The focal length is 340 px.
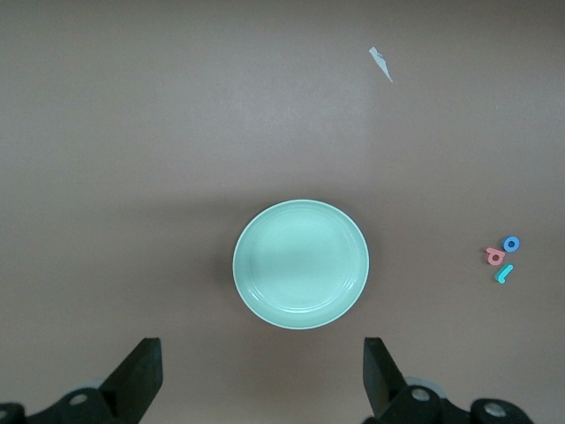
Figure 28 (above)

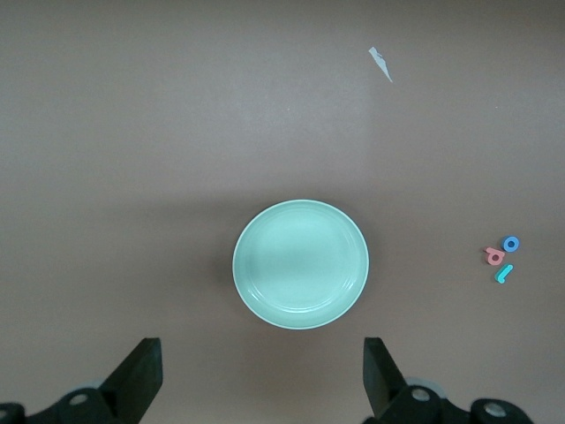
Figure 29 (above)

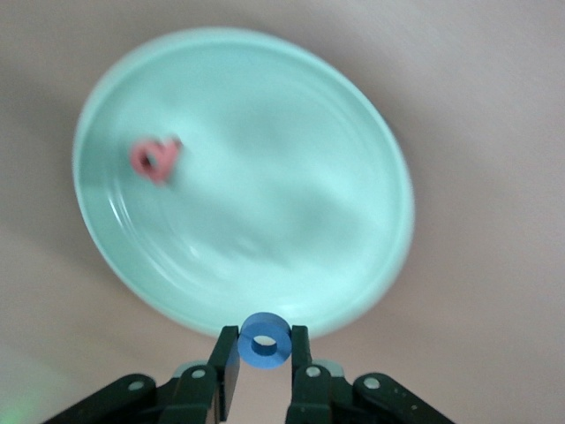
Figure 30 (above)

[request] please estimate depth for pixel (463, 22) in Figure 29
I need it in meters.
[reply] around 0.468 m
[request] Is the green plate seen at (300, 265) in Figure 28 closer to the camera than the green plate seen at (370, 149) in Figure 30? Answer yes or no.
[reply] no
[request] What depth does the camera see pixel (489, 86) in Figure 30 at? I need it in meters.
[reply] around 0.176 m
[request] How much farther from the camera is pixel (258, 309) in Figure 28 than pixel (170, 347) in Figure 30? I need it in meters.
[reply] 0.210 m
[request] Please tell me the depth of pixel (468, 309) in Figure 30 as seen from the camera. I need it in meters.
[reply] around 0.245 m
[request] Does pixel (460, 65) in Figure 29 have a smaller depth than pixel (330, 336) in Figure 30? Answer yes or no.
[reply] no
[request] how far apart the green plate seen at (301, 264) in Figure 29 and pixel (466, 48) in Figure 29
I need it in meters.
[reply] around 0.386 m
